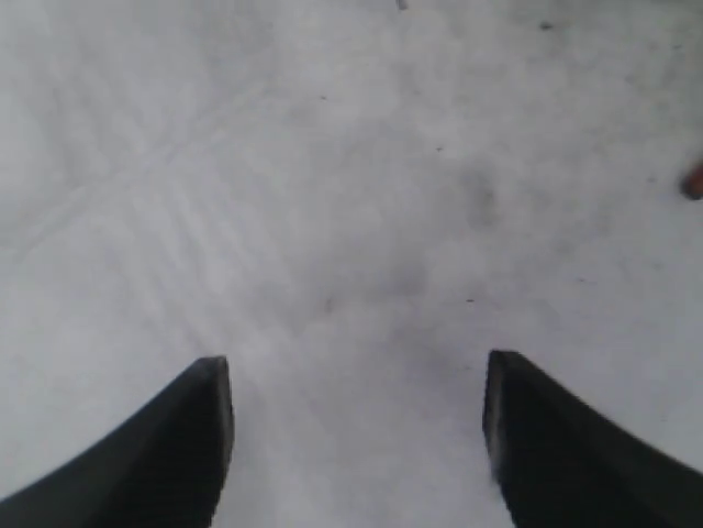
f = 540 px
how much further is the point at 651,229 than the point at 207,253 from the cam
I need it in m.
0.032 metres
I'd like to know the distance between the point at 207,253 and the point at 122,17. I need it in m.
0.083 metres
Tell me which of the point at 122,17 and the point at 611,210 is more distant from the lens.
the point at 611,210
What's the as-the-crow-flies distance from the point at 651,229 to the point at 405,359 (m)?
0.113 metres
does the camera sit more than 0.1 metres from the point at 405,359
yes
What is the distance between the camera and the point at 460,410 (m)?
0.206 metres
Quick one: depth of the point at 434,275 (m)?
0.203 metres
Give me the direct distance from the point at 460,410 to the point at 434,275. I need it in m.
0.052 metres
